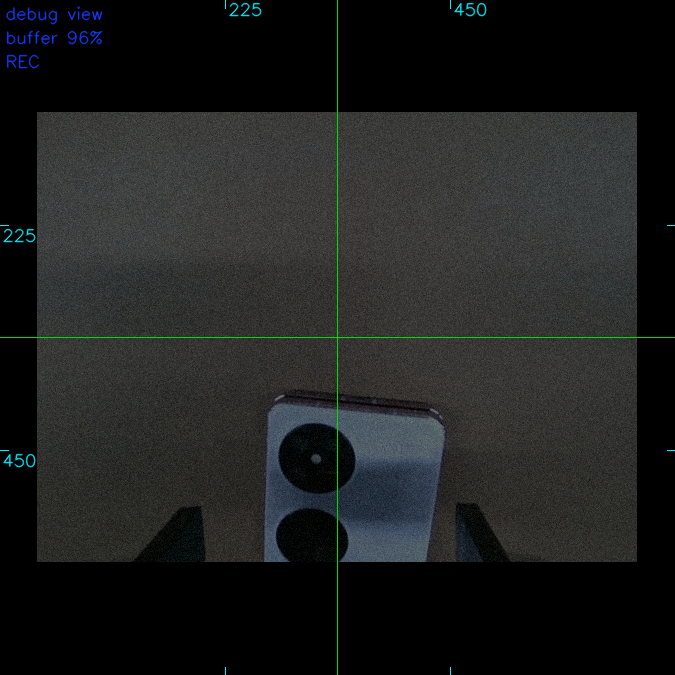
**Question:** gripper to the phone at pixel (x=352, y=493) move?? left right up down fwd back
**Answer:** 0.9 centimeters to the right, 0.1 centimeters up, 1.4 centimeters forward.

